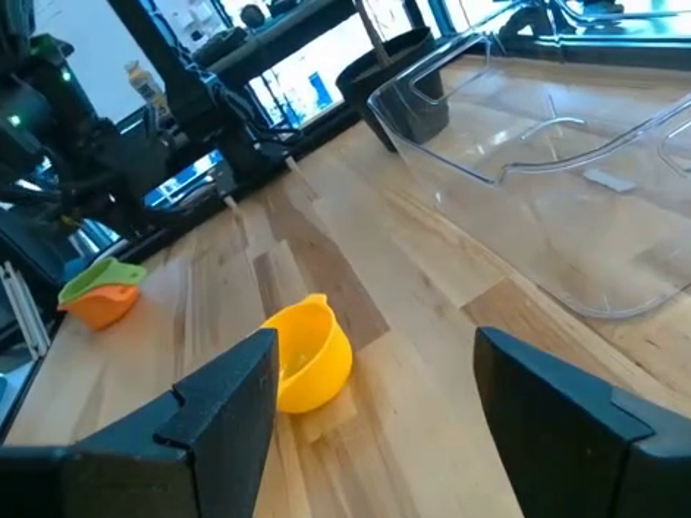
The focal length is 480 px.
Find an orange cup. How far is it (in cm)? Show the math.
Position in the image: (101, 307)
Opposite edges: (93, 288), (110, 323)
Apparent size = √((110 - 93)² + (323 - 288)²) = 39 px
Real size ≈ 4.8 cm
Distance = focal length · real size / apparent size = 480 · 4.8 / 39 = 59.1 cm
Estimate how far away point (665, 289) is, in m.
0.246
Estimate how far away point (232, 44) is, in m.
1.094
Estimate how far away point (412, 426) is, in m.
0.260
